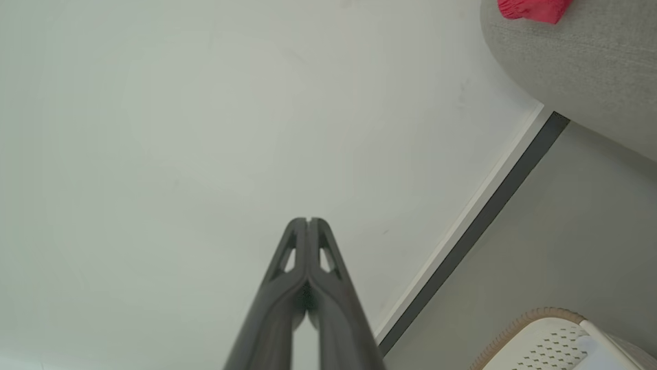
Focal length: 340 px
Measure the straight-line distance from the seat at (642,57) to the basket at (509,338). Reply in plain English.

~33.3 cm

Need depth of the basket at (509,338) from the camera. Reply in plain English.

I'd say 40.4 cm.

Tell me the distance from the viewpoint to the seat at (642,57). Reply in plain English.

The depth is 20.4 cm.

How far is the spot at (469,179) from me, looking through this camera? Reply in plain English.

Somewhere near 63.7 cm.

